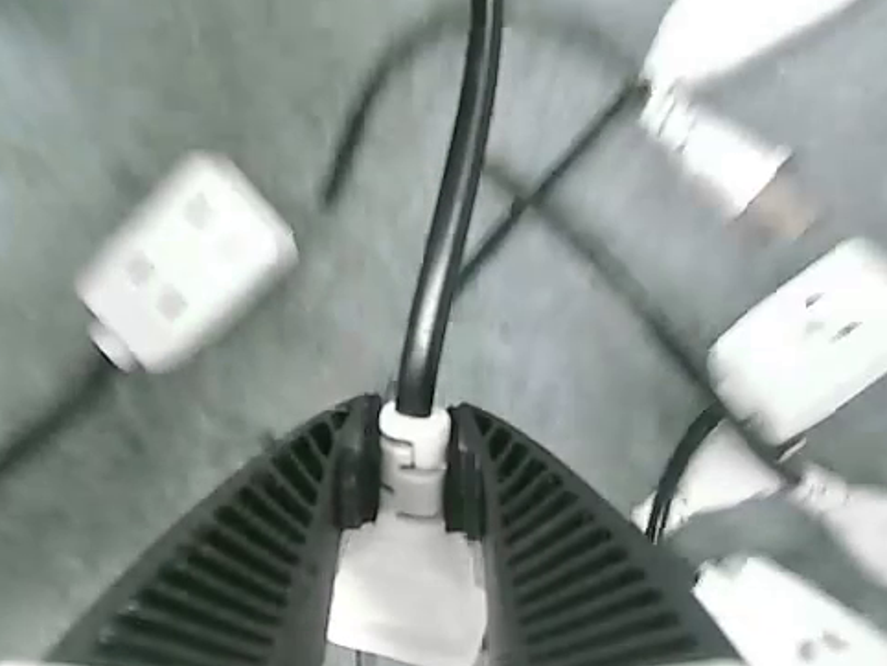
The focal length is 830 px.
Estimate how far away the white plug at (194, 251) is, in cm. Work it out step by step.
Actual size ≈ 5.9 cm
Edge pixels: (96, 341), (258, 194)
Size in pixels = √((258 - 96)² + (341 - 194)²) = 219 px
Distance from the camera = focal length · actual size / size in pixels = 830 · 5.9 / 219 = 22.4 cm
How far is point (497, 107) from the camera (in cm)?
24.1
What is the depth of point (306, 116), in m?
0.24
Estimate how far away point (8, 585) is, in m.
0.23
